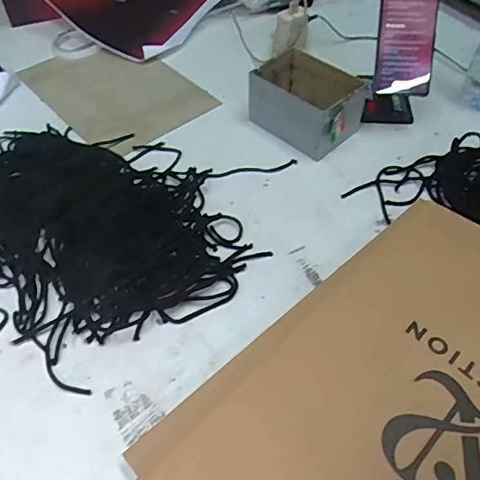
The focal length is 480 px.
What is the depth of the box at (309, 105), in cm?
69.2
